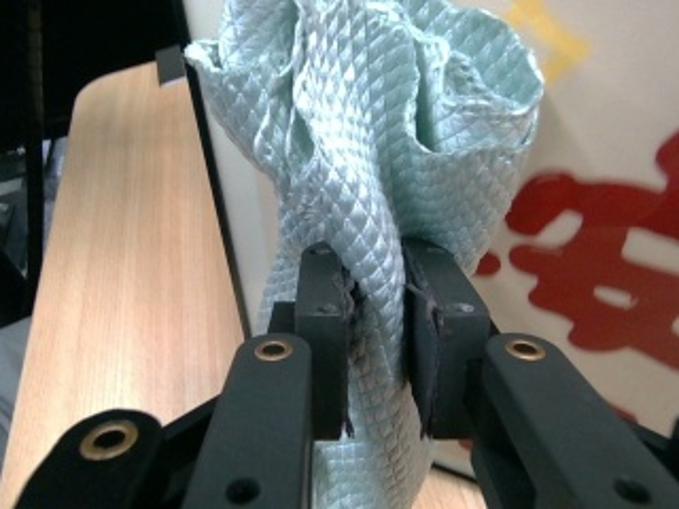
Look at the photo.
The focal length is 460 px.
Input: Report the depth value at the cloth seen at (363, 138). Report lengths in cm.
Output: I'd estimate 8.2 cm.
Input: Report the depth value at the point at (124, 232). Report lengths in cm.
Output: I'd estimate 25.6 cm.
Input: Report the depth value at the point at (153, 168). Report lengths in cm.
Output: I'd estimate 28.4 cm.
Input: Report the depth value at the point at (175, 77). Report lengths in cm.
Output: I'd estimate 33.5 cm.
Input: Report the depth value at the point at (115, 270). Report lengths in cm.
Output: I'd estimate 24.1 cm.
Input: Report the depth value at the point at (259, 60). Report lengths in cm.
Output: I'd estimate 7.7 cm.
